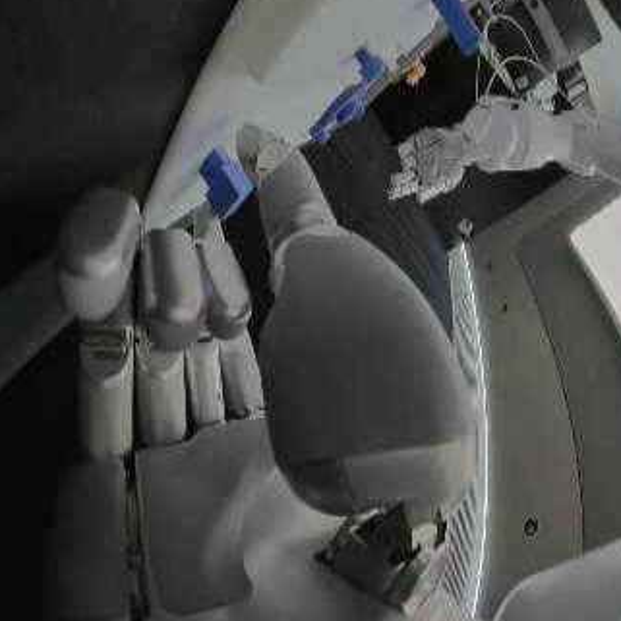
Depth-wise, the surface at (x=240, y=72) or the surface at (x=389, y=117): which comes first?
Answer: The surface at (x=240, y=72).
What's the depth to the surface at (x=192, y=124)? In cm, please.
Answer: 8.0 centimetres.
quick q: the surface at (x=184, y=136) under 6 centimetres from the cam?
Answer: No.
From the camera, how far is the surface at (x=128, y=157)? In cm, please.
Answer: 7.5 centimetres.
Measure how far the surface at (x=126, y=128) and the surface at (x=240, y=72) are from each other. In cm, please.
Answer: 4.4 centimetres.
Given the surface at (x=244, y=89) and the surface at (x=126, y=128), return the one closer to the camera.
Answer: The surface at (x=126, y=128).
Straight-line distance, the surface at (x=192, y=124) to the surface at (x=184, y=136)? In cm, please.
Answer: 0.6 centimetres.
